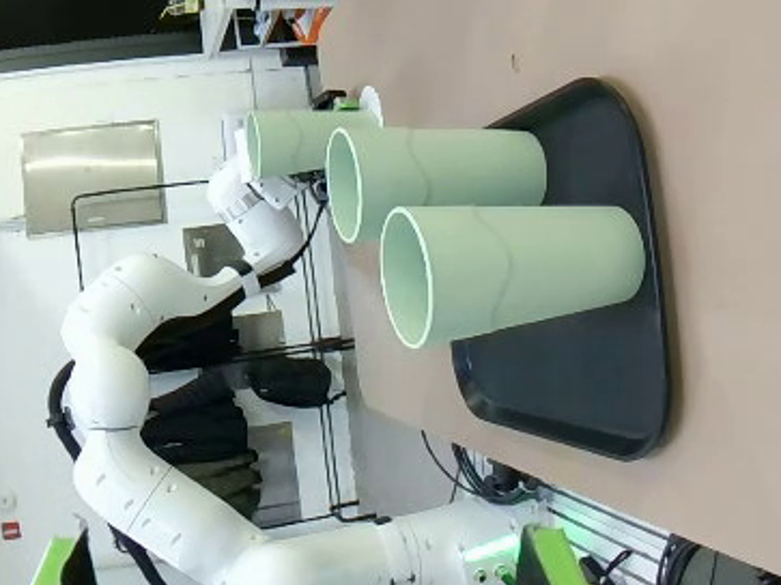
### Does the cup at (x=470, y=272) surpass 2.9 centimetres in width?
Yes.

